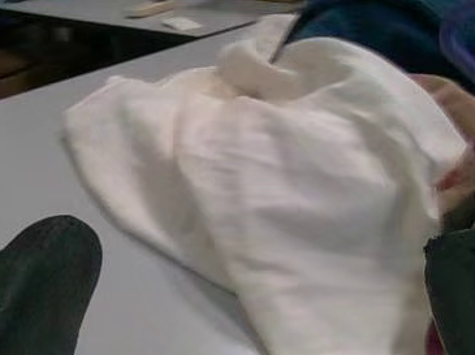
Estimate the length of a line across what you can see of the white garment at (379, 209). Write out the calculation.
Physical span ≈ 16.0 cm
Edges: (261, 341), (454, 126)
Span in pixels = √((454 - 261)² + (341 - 126)²) = 289 px
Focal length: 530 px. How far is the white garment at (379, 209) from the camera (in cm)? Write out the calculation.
Distance from the camera = focal length × physical span / span in pixels = 530 × 16.0 / 289 = 29.3 cm
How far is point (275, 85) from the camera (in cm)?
40.1
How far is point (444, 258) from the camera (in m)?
0.094
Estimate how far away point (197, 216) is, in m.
0.338
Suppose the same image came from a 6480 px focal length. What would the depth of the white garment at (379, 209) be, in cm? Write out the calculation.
Distance from the camera = focal length × physical span / span in pixels = 6480 × 16.0 / 289 = 358.8 cm
